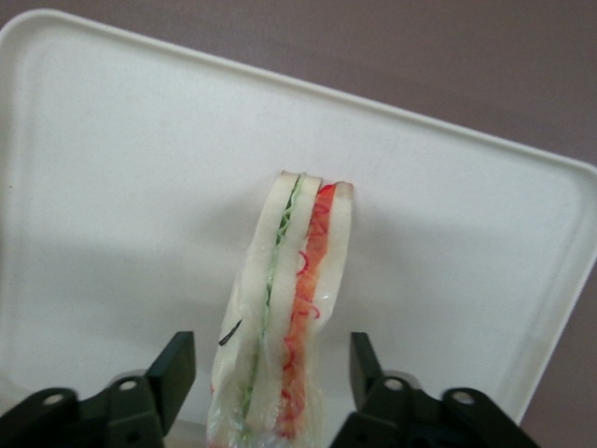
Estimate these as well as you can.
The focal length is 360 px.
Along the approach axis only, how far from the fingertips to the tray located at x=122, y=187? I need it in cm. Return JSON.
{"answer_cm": 7.3}

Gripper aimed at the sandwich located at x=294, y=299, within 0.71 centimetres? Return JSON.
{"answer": false}

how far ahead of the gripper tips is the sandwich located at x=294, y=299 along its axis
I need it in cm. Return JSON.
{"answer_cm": 1.8}

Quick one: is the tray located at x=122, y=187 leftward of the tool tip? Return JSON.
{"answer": true}

